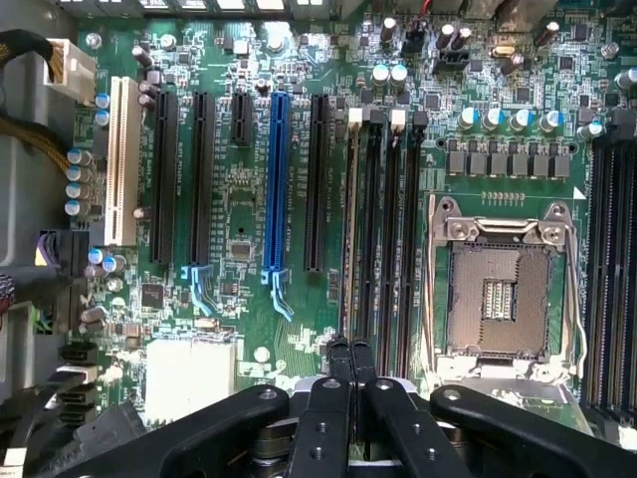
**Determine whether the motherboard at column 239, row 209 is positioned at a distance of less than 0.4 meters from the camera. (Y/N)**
Y.

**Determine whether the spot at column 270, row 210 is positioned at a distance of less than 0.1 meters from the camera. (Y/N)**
N.

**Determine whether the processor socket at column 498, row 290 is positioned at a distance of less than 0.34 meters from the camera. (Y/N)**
Y.

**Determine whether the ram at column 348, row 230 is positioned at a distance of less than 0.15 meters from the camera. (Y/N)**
N.

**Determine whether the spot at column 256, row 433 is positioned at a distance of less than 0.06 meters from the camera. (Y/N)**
N.

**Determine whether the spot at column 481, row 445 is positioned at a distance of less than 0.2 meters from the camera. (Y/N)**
Y.

